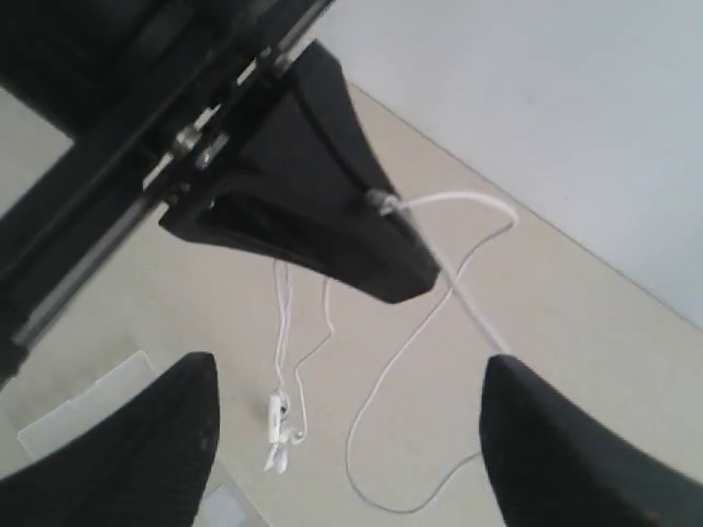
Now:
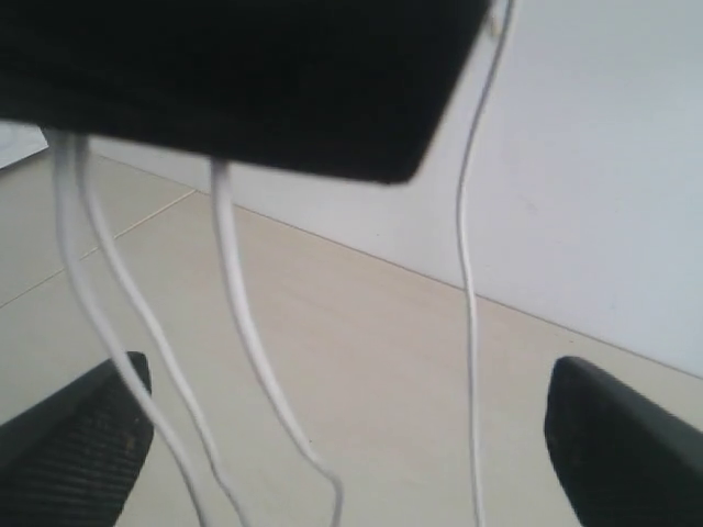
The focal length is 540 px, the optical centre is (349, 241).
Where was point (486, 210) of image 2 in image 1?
[493, 91]
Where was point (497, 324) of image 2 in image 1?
[471, 189]
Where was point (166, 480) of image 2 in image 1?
[182, 250]
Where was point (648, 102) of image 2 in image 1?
[656, 40]
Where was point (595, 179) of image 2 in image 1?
[592, 91]
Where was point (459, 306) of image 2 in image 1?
[444, 167]
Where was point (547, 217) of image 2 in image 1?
[542, 112]
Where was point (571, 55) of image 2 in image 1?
out of view
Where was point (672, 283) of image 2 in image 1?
[619, 192]
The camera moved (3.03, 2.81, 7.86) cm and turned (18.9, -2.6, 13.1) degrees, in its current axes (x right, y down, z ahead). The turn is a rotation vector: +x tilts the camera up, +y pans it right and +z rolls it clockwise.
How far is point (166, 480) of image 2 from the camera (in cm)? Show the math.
Match in image 1: (182, 250)
Lens distortion: small
Corrected for the turn = (182, 250) rotated by (-18.9, 2.6, -13.1) degrees = (225, 472)
Shift in x = 225 - 166 = 59 px
Pixels from centre = 225 - 349 = -124 px
Depth = (focal length * move right - pixels from centre * move ahead) / shift = (540 * 3.03 - (-124) * 7.86) / 59 = (1636.2 - (-974.64)) / 59 = 2610.84 / 59 = 44.3 cm
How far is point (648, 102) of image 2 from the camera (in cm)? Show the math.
Match in image 1: (656, 40)
Lens distortion: small
Corrected for the turn = (656, 40) rotated by (-18.9, 2.6, -13.1) degrees = (631, 161)
Shift in y = 161 - 102 = 59 px
Pixels from centre = 161 - 241 = -80 px
Depth = (focal length * move down - pixels from centre * move ahead) / shift = (540 * 2.81 - (-80) * 7.86) / 59 = (1517.4 - (-628.8)) / 59 = 2146.2 / 59 = 36.4 cm
